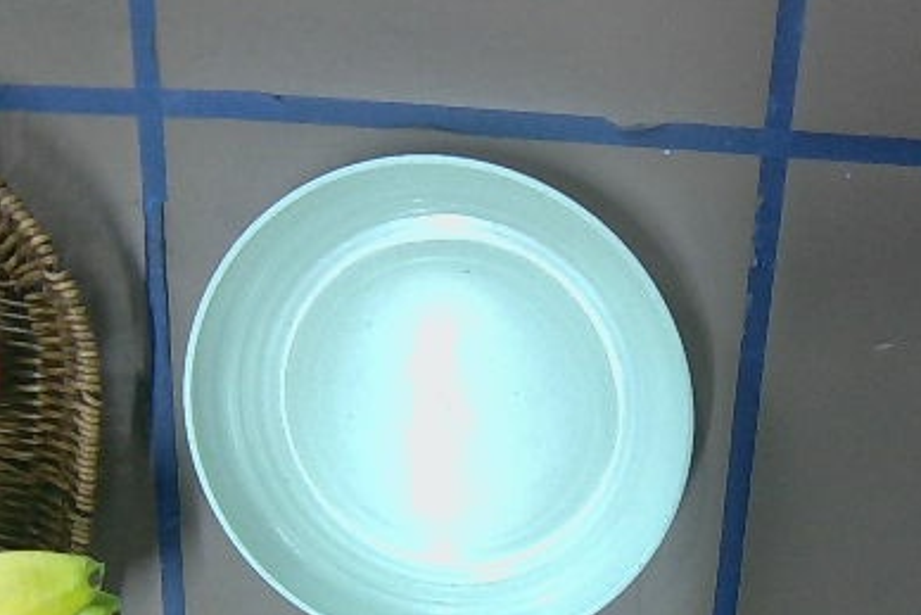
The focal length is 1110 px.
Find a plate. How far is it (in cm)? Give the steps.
Location: (437, 390)
Edge pixels: (186, 404), (691, 404)
Span in the image = 691 − 186 = 505 px
Physical span ≈ 19.4 cm
Distance = focal length × physical span / span in the image = 1110 × 19.4 / 505 = 42.6 cm
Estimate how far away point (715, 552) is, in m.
0.462
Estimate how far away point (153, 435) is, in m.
0.459
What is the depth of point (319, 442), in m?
0.447
